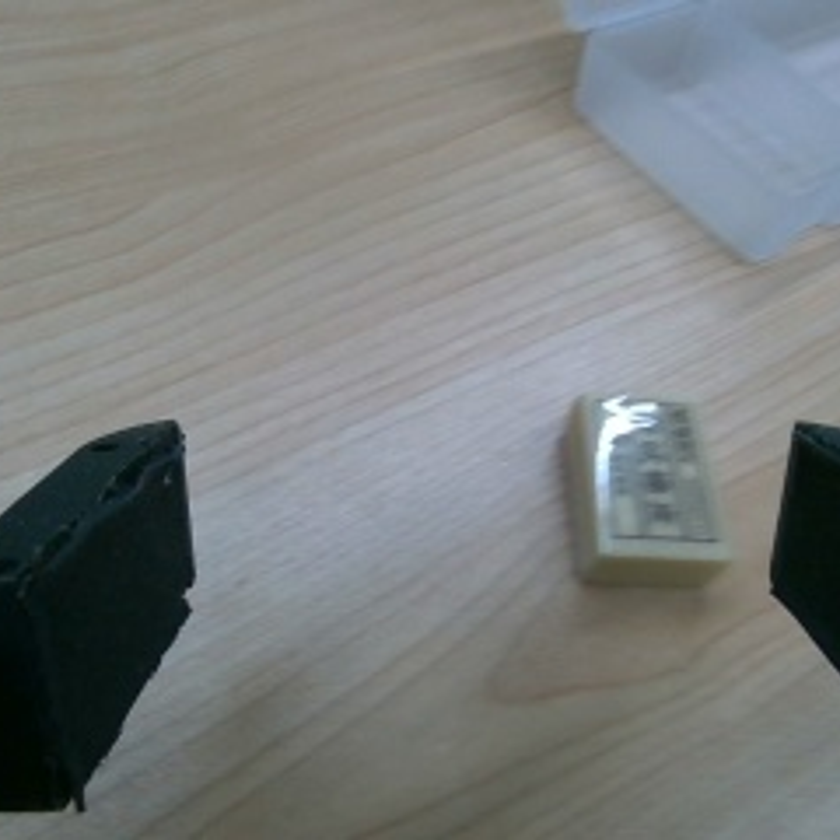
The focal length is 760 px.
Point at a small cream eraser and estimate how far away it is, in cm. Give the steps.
Position in the image: (642, 498)
Endpoints: (649, 400), (649, 582)
Size in the image = 582 − 400 = 182 px
Real size ≈ 3.3 cm
Depth = focal length × real size / size in the image = 760 × 3.3 / 182 = 13.8 cm
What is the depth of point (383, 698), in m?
0.118
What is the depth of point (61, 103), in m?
0.192
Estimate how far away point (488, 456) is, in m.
0.144
